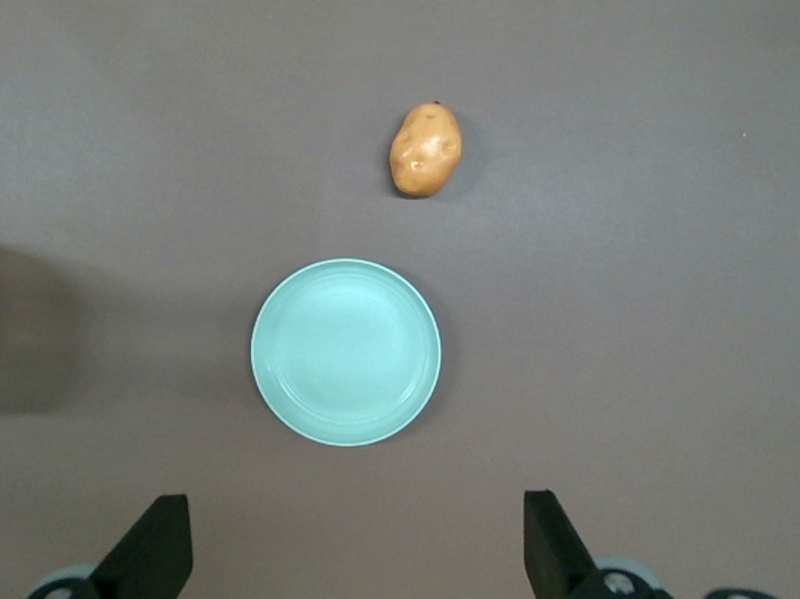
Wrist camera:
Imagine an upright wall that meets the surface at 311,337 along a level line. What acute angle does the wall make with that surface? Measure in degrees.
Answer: 88°
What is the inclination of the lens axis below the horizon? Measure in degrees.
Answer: 85°
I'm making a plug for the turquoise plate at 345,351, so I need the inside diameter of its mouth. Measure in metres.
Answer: 0.19 metres
